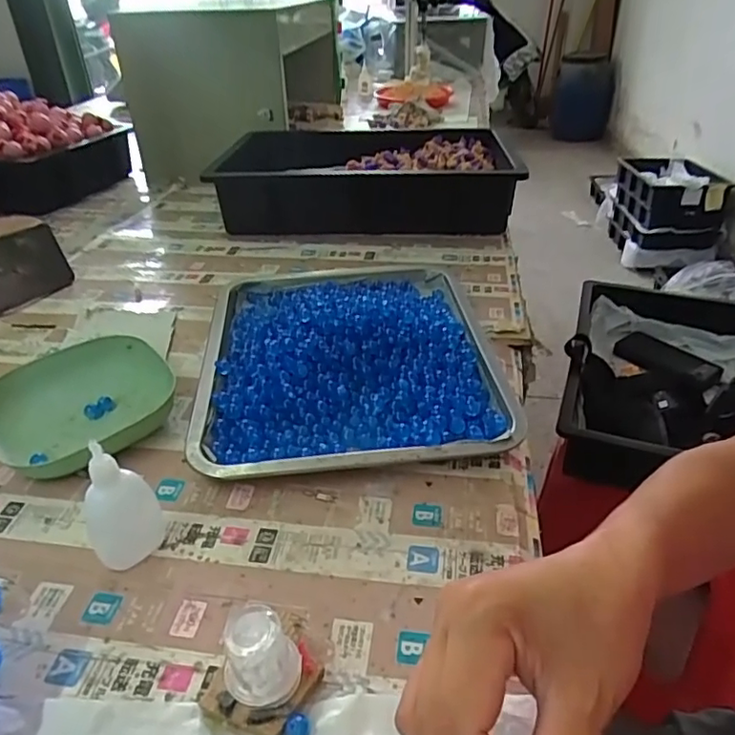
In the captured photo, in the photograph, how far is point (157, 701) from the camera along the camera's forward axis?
12.19 inches

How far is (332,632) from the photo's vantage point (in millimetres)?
340

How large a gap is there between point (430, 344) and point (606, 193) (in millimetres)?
2383

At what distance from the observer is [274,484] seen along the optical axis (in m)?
0.431

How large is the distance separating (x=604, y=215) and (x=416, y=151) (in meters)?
1.744

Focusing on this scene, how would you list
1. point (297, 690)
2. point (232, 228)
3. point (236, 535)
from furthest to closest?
1. point (232, 228)
2. point (236, 535)
3. point (297, 690)

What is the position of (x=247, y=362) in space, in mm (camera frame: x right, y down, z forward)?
(-107, -5, 519)

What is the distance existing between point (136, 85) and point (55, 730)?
1046 mm

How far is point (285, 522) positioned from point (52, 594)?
15.0 cm

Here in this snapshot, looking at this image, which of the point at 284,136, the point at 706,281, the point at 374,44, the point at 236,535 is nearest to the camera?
the point at 236,535

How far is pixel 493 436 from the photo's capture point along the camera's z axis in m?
0.445

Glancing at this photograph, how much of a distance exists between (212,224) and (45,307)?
0.292 metres

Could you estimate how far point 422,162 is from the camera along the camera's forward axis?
36.08 inches

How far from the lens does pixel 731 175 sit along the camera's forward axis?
2033 mm

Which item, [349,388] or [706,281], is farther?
[706,281]

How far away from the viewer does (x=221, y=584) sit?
0.366 m

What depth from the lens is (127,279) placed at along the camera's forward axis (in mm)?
726

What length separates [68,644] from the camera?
0.338m

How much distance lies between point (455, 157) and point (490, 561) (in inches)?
28.87

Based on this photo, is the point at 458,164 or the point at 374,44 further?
the point at 374,44

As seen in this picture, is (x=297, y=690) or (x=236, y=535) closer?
(x=297, y=690)

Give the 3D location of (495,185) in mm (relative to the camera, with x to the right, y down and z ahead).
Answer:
(173, -245, 786)

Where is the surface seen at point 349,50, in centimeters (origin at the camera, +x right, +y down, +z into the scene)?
(-6.4, -115.4, 211.7)
